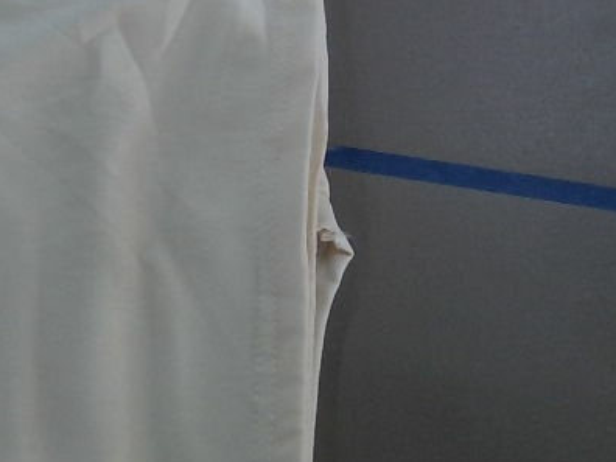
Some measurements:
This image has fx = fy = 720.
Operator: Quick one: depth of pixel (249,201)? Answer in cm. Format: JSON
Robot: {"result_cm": 28.6}
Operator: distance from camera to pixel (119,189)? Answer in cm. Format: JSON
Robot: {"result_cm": 29.1}
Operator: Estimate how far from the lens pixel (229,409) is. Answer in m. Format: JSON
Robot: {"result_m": 0.260}
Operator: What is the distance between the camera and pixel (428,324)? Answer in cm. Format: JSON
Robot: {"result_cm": 27.2}
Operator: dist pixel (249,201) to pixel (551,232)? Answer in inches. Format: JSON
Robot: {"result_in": 4.7}
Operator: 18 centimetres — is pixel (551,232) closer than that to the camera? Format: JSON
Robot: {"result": false}
